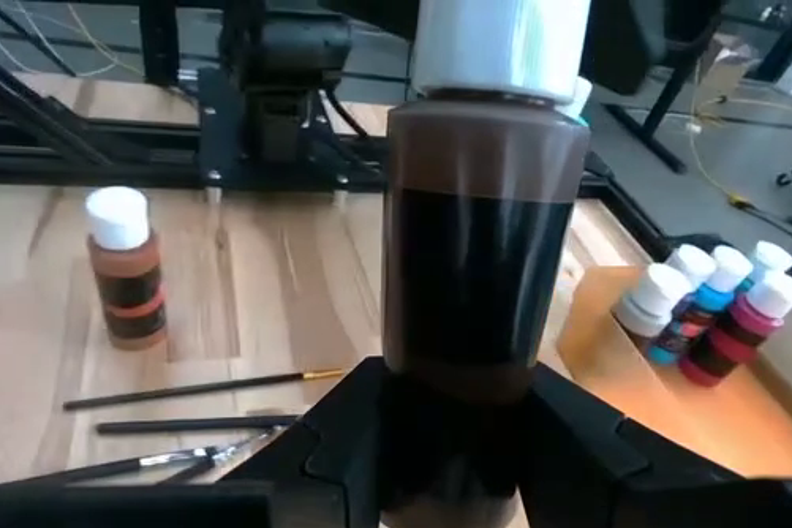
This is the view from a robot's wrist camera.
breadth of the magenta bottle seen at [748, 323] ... 32 mm.
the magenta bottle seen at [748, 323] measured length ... 102 mm.
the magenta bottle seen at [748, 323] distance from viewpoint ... 358 mm.
